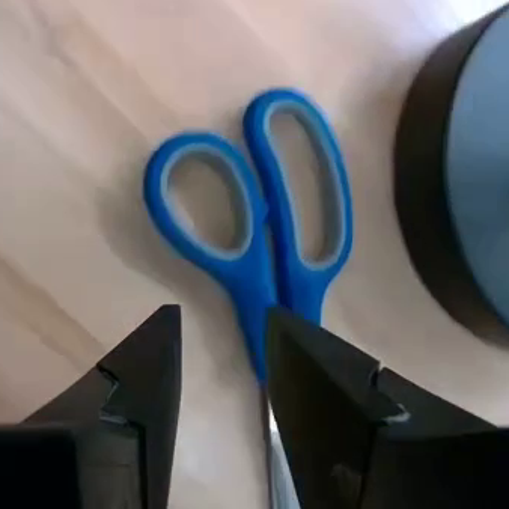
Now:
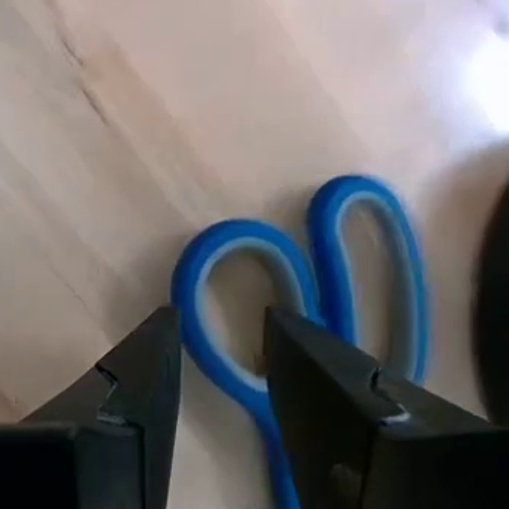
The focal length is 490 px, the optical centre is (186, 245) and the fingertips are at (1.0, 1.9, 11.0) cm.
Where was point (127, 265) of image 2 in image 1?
[107, 177]
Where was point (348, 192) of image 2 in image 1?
[272, 101]
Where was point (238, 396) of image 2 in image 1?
[211, 269]
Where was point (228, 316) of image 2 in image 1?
[190, 205]
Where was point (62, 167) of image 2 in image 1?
[48, 109]
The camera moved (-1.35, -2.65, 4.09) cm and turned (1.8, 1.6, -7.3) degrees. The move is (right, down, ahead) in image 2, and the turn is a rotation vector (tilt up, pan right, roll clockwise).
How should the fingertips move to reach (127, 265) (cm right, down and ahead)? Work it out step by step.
Match in image 1: (107, 177)
Lens distortion: small
Corrected for the turn = (107, 177) rotated by (-1.8, -1.6, 7.3) degrees = (102, 182)
Disparity in y = 182 - 265 = -83 px
Pixels from centre = 182 - 245 = -63 px
Depth = (focal length * move down - pixels from centre * move ahead) / disparity = (490 * (-2.65) - (-63) * 4.09) / (-83) = (-1298.5 - (-257.67)) / (-83) = -1040.83 / (-83) = 12.5 cm
Right of the camera = (x - centre x) * depth / focal length = (127 - 186) * 12.5 / 490 = -1.5 cm
Down from the camera = (y - centre y) * depth / focal length = (265 - 245) * 12.5 / 490 = 0.5 cm
From the fingertips = (right, down, depth) - fingertips = (-1.5, 0.5, 12.5) - (1.0, 1.9, 11.0) = (-2.5, -1.4, 1.5) cm
Is that point where the fingertips would close? no
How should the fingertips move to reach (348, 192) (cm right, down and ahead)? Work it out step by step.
Match in image 1: (272, 101)
Lens distortion: small
Corrected for the turn = (272, 101) rotated by (-1.8, -1.6, 7.3) degrees = (274, 129)
Disparity in x = 274 - 348 = -74 px
Pixels from centre = 274 - 186 = 88 px
Depth = (focal length * move right - pixels from centre * move ahead) / disparity = (490 * (-1.35) - 88 * 4.09) / (-74) = (-661.5 - 359.92) / (-74) = -1021.42 / (-74) = 13.8 cm
Right of the camera = (x - centre x) * depth / focal length = (348 - 186) * 13.8 / 490 = 4.6 cm
Down from the camera = (y - centre y) * depth / focal length = (192 - 245) * 13.8 / 490 = -1.5 cm
From the fingertips = (right, down, depth) - fingertips = (4.6, -1.5, 13.8) - (1.0, 1.9, 11.0) = (3.6, -3.4, 2.8) cm
Is that point where the fingertips would close? no
